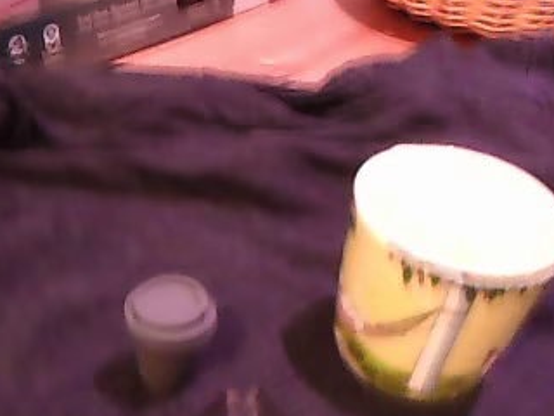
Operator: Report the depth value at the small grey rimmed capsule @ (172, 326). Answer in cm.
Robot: Around 29.5cm.
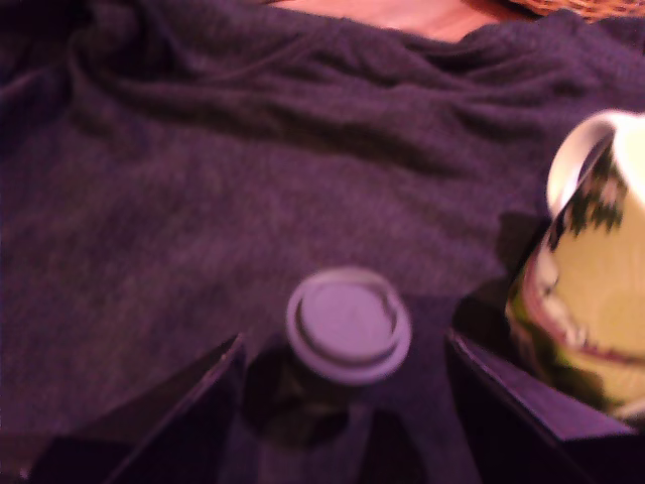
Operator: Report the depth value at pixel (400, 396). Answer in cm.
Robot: Around 15.3cm.
